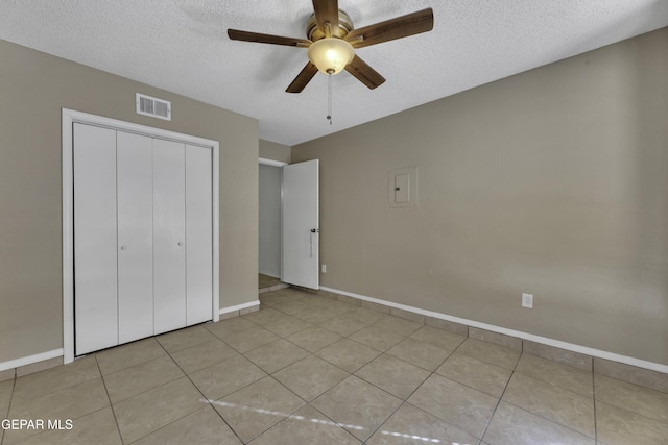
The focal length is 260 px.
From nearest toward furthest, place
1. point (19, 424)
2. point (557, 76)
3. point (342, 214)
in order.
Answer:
1. point (19, 424)
2. point (557, 76)
3. point (342, 214)

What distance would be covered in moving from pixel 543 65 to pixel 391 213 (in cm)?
191

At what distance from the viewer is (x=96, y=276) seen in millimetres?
2273

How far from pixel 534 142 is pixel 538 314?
149cm

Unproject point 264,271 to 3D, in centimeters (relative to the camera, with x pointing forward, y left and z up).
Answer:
(536, 142, -100)

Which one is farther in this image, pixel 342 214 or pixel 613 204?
pixel 342 214

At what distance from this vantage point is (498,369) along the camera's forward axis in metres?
2.06

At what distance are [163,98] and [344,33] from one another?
2046mm

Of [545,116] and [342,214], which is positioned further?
[342,214]

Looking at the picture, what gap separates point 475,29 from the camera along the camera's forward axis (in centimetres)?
180

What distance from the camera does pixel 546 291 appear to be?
2.21m

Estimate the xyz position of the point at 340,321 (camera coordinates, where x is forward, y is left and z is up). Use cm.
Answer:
(302, -8, -114)

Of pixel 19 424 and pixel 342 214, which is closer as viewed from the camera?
pixel 19 424

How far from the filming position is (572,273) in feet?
6.91

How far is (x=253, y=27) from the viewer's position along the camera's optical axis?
5.89 feet

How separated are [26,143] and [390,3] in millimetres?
2804

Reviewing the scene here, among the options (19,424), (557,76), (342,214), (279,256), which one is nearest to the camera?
(19,424)

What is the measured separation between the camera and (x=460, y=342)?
8.25 ft

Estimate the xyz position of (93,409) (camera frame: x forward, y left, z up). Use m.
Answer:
(1.62, 1.49, -1.16)

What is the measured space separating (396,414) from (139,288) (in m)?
2.48

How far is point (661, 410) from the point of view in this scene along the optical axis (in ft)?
5.33

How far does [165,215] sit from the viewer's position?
8.74 ft

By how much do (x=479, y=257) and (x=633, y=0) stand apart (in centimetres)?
199
